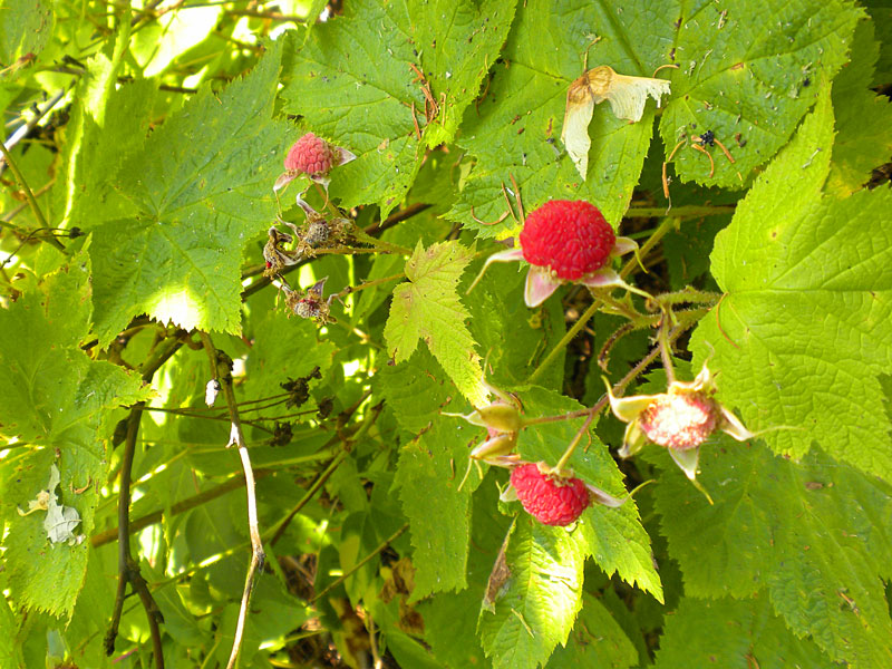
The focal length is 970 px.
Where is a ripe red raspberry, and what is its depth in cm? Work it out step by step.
Position in the image: (568, 239)
Edge pixels: (521, 232), (613, 244)
Apparent size = √((613 - 521)² + (244 - 232)²) = 93 px
Physical size ≈ 1.4 cm
Distance = focal length · physical size / apparent size = 970 · 1.4 / 93 = 14.6 cm
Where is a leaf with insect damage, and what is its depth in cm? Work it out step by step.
Position in the image: (436, 316)
Edge pixels: (418, 242), (474, 405)
Apparent size = √((474 - 418)² + (405 - 242)²) = 172 px
Physical size ≈ 3.3 cm
Distance = focal length · physical size / apparent size = 970 · 3.3 / 172 = 18.6 cm
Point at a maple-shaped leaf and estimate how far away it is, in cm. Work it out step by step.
Position in the image: (191, 210)
Edge pixels: (106, 341), (278, 42)
Apparent size = √((278 - 106)² + (341 - 42)²) = 345 px
Physical size ≈ 7.4 cm
Distance = focal length · physical size / apparent size = 970 · 7.4 / 345 = 20.8 cm
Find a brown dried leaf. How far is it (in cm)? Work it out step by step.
Position in the image: (597, 94)
Edge pixels: (561, 139), (647, 77)
Apparent size = √((647 - 561)² + (139 - 77)²) = 106 px
Physical size ≈ 2.0 cm
Distance = focal length · physical size / apparent size = 970 · 2.0 / 106 = 18.3 cm
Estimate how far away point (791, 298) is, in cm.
15.9
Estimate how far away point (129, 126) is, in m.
0.233
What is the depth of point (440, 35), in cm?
19.9
